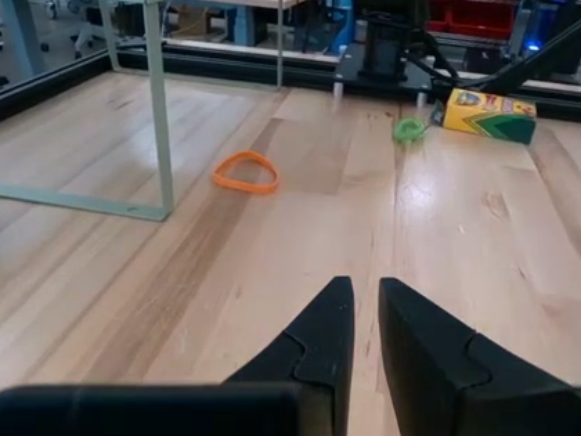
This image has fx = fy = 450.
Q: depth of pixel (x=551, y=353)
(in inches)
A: 9.0 in
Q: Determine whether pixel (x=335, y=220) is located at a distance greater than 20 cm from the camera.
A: yes
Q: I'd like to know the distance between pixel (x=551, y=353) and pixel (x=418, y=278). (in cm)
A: 8.5 cm
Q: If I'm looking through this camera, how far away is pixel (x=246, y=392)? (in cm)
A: 3.5 cm
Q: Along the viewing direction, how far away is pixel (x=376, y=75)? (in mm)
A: 566 mm
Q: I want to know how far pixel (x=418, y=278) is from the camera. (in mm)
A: 278 mm
